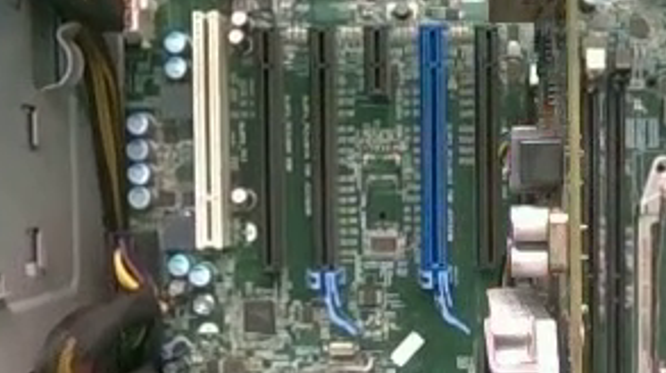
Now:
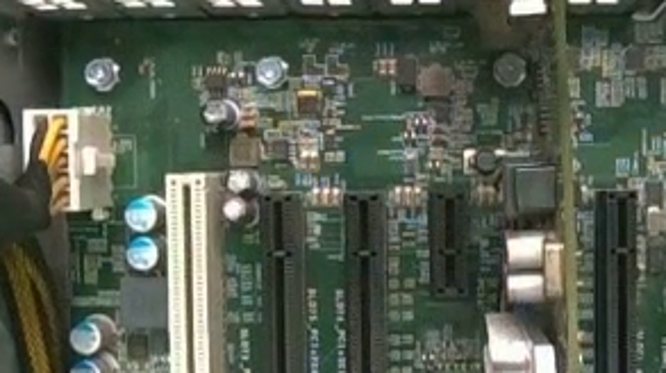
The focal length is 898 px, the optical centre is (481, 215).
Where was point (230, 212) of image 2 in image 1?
[234, 39]
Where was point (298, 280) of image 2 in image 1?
[278, 88]
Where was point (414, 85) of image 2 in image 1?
out of view
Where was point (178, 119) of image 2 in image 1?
out of view
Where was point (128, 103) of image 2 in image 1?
out of view
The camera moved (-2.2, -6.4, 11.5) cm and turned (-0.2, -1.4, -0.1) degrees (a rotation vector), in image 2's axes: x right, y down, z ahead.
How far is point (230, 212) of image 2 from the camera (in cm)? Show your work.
Same point in image 1: (234, 39)
Lens distortion: small
With the camera's turn undone = (234, 39) rotated by (0.2, 1.4, 0.1) degrees = (258, 36)
Disparity in y = 36 - 212 = -176 px
Pixels from centre = 36 - 215 = -179 px
Depth = (focal length · move down - pixels from centre · move ahead) / disparity = (898 · (-6.4) - (-179) · 11.5) / (-176) = (-5747.2 - (-2058.5)) / (-176) = -3688.7 / (-176) = 21.0 cm
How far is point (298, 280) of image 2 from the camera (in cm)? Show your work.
Same point in image 1: (278, 88)
Lens distortion: small
With the camera's turn undone = (278, 88) rotated by (0.2, 1.4, 0.1) degrees = (301, 85)
Disparity in y = 85 - 280 = -195 px
Pixels from centre = 85 - 215 = -130 px
Depth = (focal length · move down - pixels from centre · move ahead) / disparity = (898 · (-6.4) - (-130) · 11.5) / (-195) = (-5747.2 - (-1495)) / (-195) = -4252.2 / (-195) = 21.8 cm
